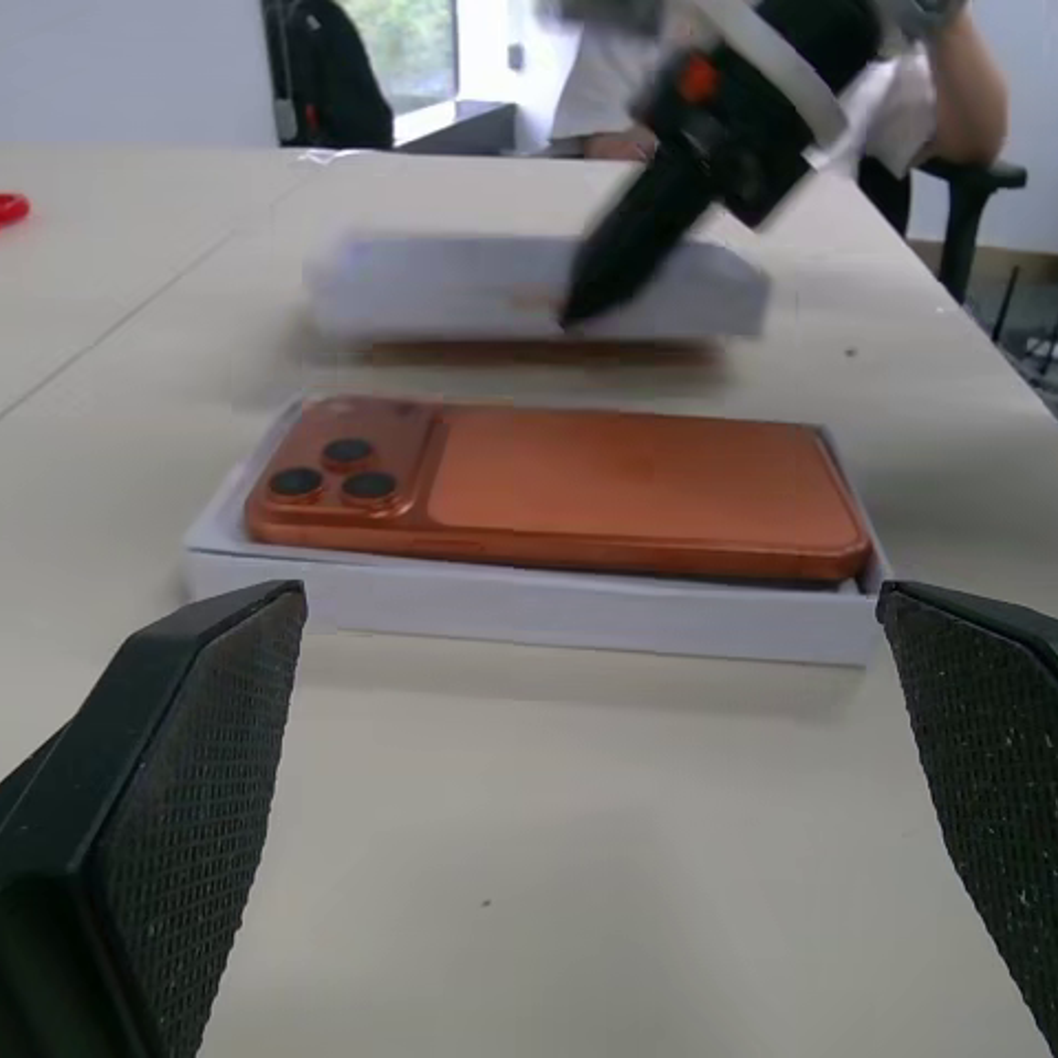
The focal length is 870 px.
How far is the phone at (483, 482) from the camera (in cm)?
23.5
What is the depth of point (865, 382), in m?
0.353
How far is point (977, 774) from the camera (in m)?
0.081
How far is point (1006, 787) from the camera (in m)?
0.076
